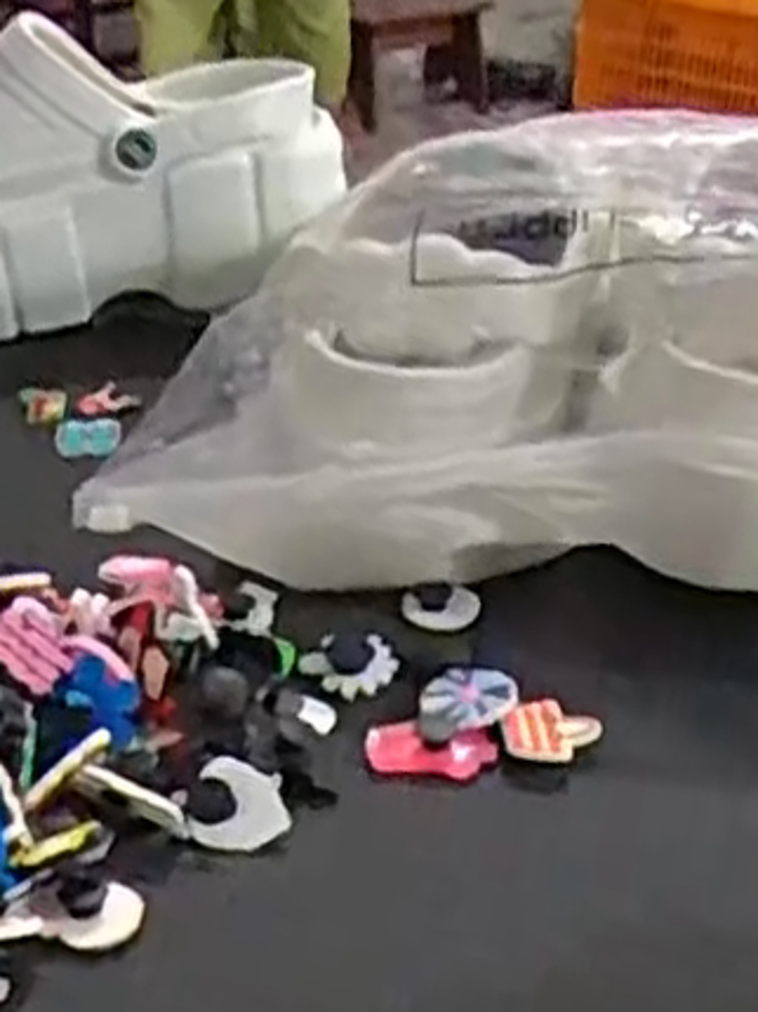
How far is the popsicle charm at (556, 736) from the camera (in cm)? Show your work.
Endpoints: (499, 730), (603, 730)
Physical span ≈ 2.8 cm
Span in the image = 603 - 499 = 104 px
Focal length ≈ 1520 px
Depth = focal length * physical span / span in the image = 1520 * 2.8 / 104 = 40.9 cm
